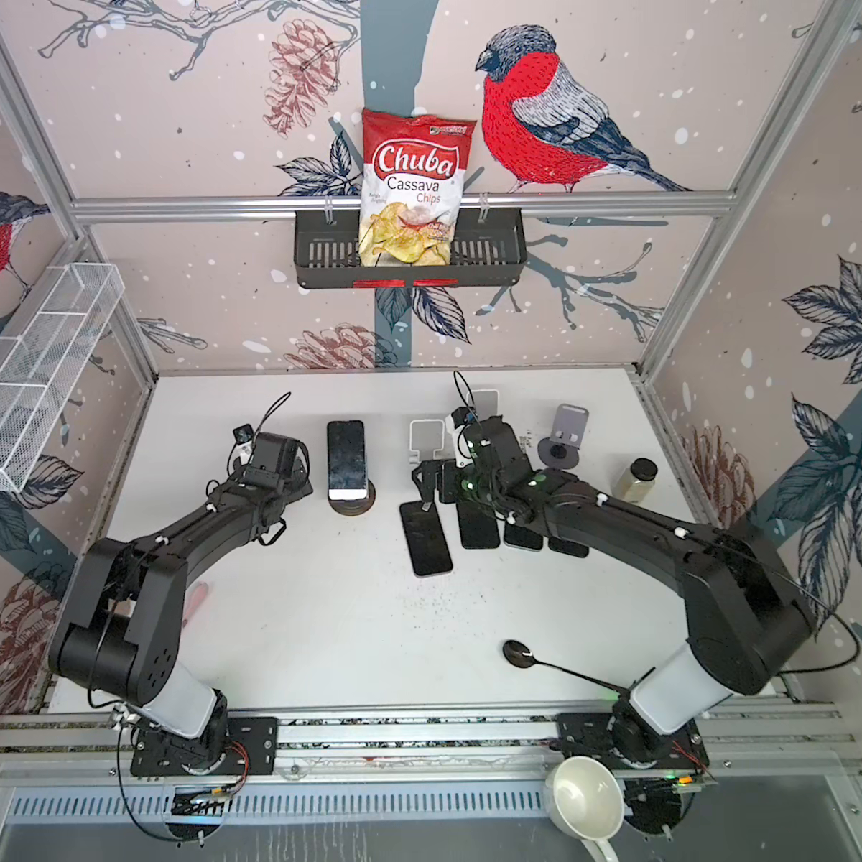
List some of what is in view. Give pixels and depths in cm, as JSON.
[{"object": "spice jar with black lid", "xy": [634, 484], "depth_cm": 94.1}, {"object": "black ladle spoon", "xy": [517, 654], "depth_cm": 81.0}, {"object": "red Chuba cassava chips bag", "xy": [411, 167], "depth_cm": 84.4}]
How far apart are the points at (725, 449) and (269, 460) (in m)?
0.869
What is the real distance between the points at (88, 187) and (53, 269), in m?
0.166
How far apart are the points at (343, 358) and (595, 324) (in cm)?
58.7
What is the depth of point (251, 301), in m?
1.131
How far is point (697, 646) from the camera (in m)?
0.487
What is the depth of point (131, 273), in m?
1.071
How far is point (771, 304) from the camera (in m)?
0.876
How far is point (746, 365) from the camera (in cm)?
93.7
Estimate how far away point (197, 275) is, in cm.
109.1
